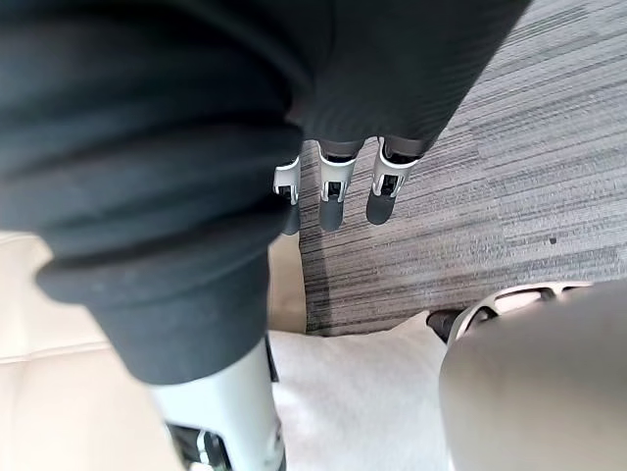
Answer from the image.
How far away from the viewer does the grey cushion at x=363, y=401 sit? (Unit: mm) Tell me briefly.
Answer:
About 324 millimeters from the camera.
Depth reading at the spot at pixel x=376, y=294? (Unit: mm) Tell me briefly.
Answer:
The camera is 590 millimeters from the spot at pixel x=376, y=294.
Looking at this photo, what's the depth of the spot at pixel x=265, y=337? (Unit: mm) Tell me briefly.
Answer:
70 millimeters.
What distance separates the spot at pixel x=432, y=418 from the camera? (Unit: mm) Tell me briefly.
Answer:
That's 373 millimeters.
